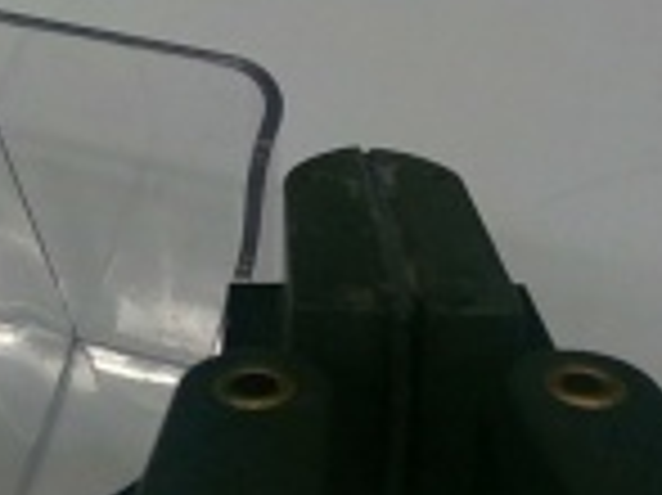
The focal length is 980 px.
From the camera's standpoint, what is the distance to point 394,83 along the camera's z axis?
245 mm

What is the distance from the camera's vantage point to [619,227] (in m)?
0.229

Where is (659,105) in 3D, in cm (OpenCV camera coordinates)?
(8.1, -3.6, 24.6)

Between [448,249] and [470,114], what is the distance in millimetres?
158

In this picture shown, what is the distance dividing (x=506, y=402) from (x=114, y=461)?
137 mm

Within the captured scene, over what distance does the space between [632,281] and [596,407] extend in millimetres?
158

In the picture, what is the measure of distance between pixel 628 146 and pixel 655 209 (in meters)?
0.018

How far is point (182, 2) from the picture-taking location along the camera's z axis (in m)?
0.254

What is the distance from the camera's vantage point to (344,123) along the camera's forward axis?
238mm

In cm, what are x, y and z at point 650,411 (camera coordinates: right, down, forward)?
(2.2, 1.1, 7.1)

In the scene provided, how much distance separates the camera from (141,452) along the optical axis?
0.196 meters

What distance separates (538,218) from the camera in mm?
228

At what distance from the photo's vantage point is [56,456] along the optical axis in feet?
0.638

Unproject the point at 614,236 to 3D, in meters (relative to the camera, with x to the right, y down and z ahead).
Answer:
(0.064, -0.003, 0.227)

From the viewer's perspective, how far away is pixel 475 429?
0.081 meters

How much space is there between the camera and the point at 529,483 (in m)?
0.070

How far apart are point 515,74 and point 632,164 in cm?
3.7
